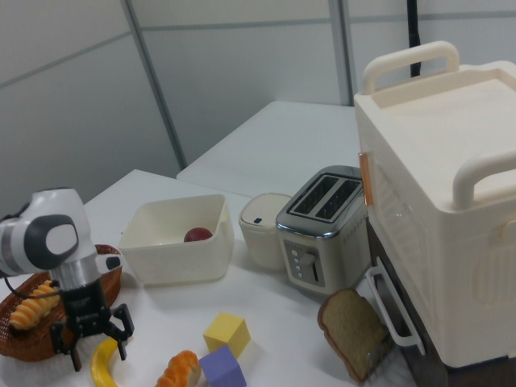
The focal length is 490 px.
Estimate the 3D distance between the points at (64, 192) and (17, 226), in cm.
10.7
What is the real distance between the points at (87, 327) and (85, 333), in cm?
1.2
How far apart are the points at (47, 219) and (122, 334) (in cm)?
27.6
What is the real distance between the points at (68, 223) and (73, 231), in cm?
1.9
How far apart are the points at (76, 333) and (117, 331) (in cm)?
7.6
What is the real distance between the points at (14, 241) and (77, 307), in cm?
18.5
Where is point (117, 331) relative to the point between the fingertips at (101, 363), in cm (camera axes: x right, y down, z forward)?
2.9, -6.0, 0.2
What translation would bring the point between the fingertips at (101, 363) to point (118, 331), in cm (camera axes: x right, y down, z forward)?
3.2, -6.0, 0.2
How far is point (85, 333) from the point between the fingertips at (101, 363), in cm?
7.3
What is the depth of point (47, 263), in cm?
79.1
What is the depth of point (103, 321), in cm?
92.6
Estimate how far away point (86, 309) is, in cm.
89.4
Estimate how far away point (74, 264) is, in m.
0.874
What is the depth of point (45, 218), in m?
0.810
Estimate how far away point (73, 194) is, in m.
0.884
